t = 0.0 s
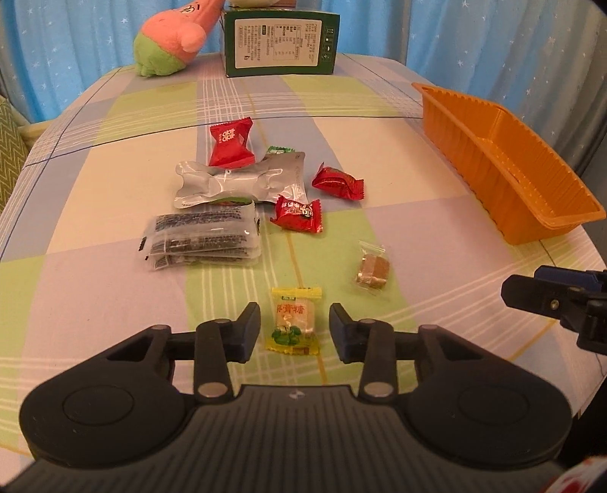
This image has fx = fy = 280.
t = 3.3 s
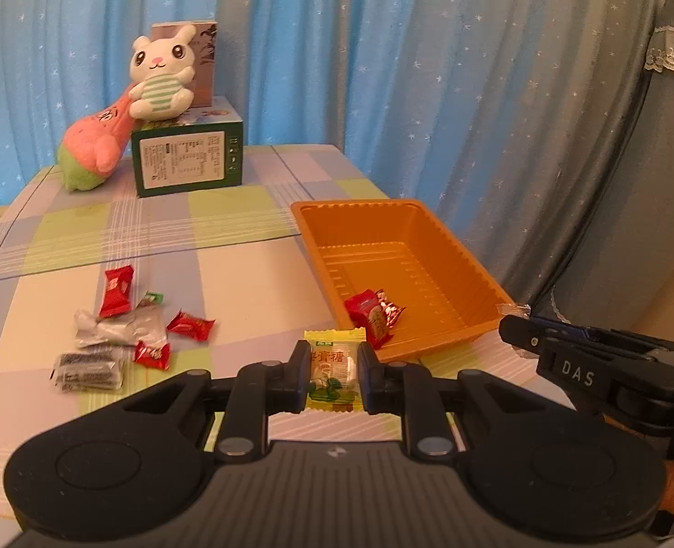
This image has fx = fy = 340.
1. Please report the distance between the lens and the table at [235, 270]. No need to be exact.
45 cm
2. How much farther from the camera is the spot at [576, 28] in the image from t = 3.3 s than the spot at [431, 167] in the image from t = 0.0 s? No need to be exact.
34 cm
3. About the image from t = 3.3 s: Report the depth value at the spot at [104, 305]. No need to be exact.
34 cm
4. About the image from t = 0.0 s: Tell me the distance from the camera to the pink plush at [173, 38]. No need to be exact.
38 cm
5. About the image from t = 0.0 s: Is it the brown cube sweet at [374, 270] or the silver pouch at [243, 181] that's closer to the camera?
the brown cube sweet
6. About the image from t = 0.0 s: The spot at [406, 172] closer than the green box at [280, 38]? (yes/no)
yes
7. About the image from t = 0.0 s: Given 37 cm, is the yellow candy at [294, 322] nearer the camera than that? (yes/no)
yes
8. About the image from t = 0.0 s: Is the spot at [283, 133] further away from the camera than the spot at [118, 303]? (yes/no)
yes
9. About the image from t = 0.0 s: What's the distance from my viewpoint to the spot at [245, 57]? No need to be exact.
42 cm
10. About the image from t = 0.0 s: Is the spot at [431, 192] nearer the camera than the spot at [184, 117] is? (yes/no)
yes
